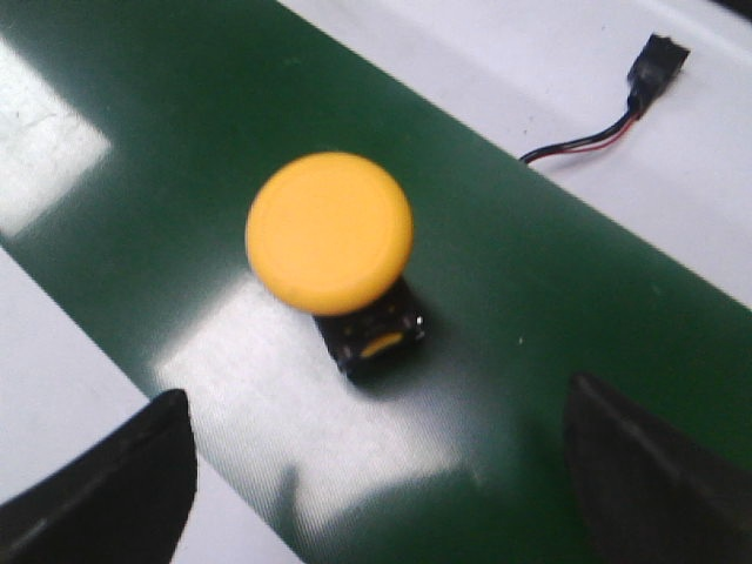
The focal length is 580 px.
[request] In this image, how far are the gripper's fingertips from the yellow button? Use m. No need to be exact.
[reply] 0.05 m
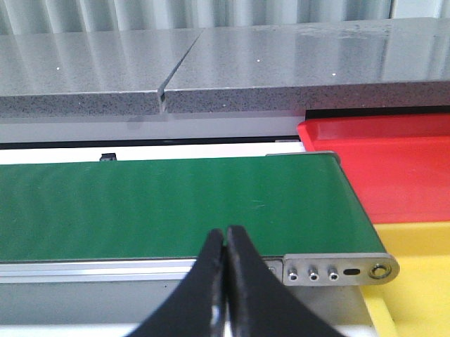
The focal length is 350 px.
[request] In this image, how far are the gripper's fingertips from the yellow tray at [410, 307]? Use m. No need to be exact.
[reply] 0.24 m
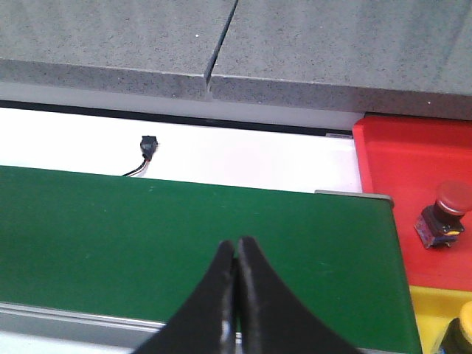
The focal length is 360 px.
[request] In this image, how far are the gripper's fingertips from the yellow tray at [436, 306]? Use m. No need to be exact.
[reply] 0.32 m
